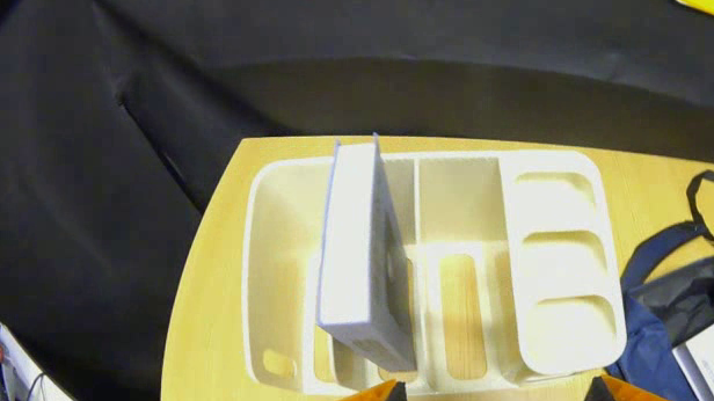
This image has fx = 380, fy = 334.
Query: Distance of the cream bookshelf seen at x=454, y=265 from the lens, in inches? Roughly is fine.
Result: About 17 inches.
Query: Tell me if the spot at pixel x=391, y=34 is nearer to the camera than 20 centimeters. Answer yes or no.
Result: No.
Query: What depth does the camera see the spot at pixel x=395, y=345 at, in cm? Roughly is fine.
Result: About 27 centimeters.
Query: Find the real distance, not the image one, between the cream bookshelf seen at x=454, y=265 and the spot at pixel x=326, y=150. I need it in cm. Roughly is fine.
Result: About 34 centimeters.
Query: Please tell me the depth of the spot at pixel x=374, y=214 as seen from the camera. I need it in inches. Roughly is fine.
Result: About 11 inches.
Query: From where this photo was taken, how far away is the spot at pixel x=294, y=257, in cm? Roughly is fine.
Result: About 46 centimeters.
